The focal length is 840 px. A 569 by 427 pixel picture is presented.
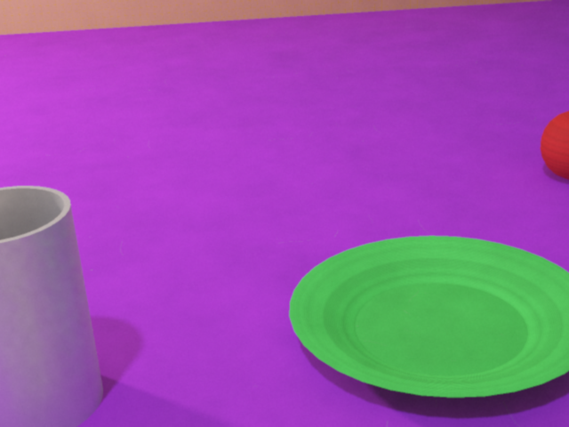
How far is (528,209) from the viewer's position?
25.40 inches

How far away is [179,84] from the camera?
1013 mm

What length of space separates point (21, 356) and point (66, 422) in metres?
0.05

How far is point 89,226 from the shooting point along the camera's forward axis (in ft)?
2.17

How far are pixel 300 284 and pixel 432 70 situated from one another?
0.56m

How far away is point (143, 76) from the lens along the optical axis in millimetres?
1059

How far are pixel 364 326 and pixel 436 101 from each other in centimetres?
45.5

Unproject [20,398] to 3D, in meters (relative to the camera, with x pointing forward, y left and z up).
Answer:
(0.416, 0.130, -0.091)

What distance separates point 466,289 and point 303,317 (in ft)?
0.37

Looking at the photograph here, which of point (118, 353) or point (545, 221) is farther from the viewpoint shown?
point (545, 221)

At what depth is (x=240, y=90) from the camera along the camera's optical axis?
3.213 ft

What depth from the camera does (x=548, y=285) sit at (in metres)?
0.51

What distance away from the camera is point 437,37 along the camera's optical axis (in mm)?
1161

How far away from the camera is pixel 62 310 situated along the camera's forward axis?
41.3cm

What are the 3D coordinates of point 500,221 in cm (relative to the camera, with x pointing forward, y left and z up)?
(62.9, -16.1, -0.6)

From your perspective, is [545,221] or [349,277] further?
[545,221]
